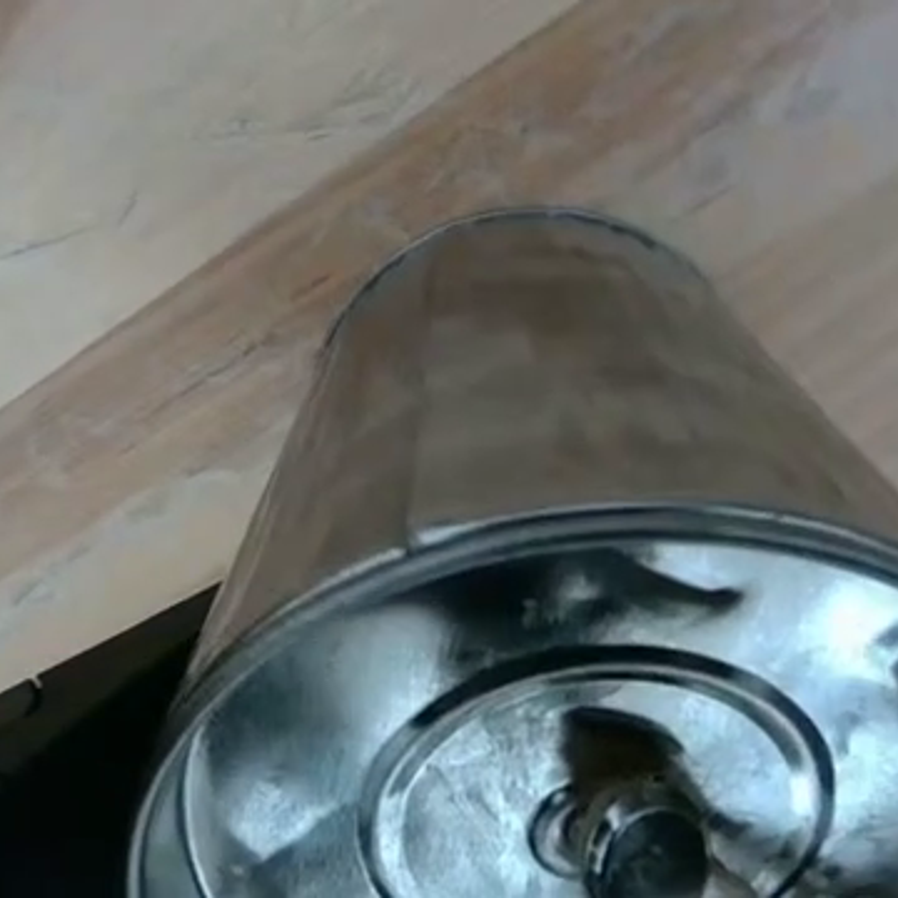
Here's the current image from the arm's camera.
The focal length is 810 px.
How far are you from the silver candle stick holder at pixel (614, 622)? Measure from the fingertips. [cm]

4.9

